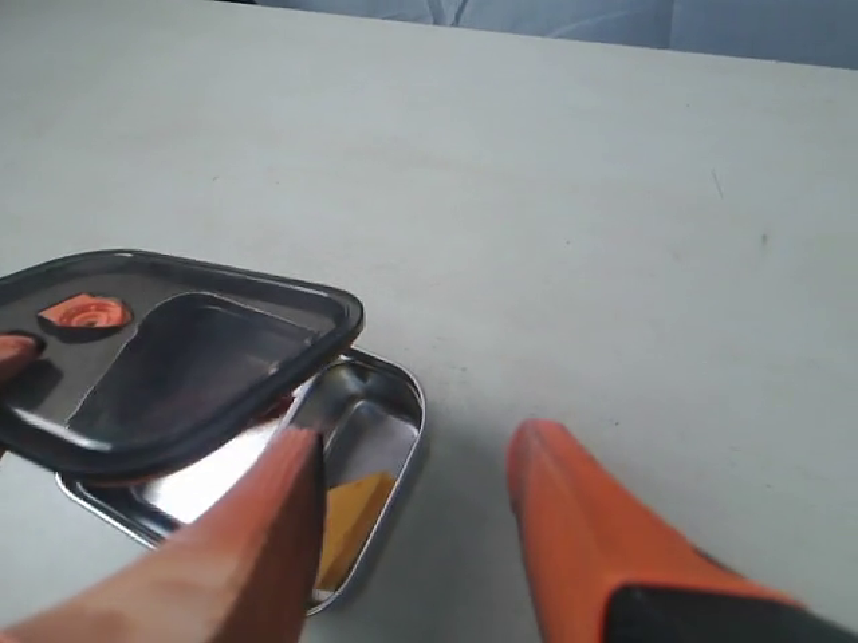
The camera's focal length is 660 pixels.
the steel lunch box at <401, 407> along-axis offset from the gripper tips - 28.3 cm
the steel lunch box at <401, 407> horizontal side vs hand - Left
jaw tip to the yellow cheese at <351, 512> distance - 28.8 cm
